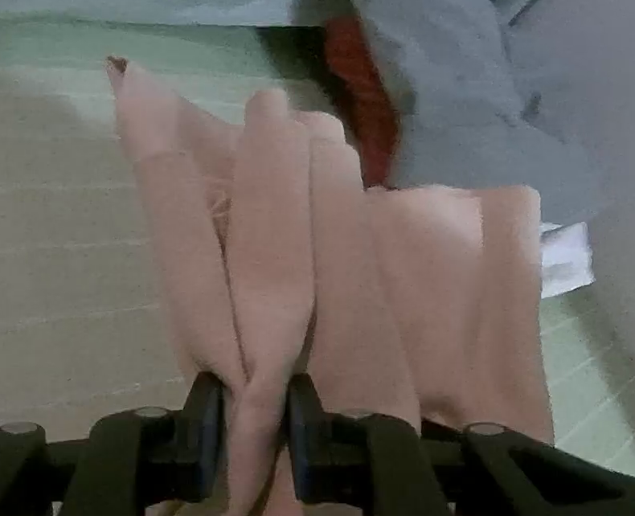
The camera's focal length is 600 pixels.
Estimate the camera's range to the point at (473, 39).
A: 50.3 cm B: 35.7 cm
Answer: A
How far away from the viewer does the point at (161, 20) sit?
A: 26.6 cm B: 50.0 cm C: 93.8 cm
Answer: B
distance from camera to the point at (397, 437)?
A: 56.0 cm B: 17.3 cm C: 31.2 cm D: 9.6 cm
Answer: D
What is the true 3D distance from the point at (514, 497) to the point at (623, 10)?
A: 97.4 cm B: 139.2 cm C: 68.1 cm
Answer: C
